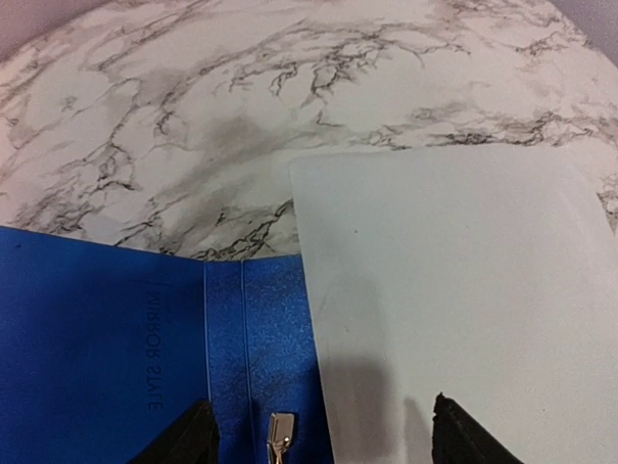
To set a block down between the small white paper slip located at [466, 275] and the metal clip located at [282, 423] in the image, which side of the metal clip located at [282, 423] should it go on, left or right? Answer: right
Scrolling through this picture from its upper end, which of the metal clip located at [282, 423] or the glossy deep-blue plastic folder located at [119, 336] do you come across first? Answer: the glossy deep-blue plastic folder
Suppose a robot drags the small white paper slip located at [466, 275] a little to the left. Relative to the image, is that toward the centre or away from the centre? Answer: toward the centre
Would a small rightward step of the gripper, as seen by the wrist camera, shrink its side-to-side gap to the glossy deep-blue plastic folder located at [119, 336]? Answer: no
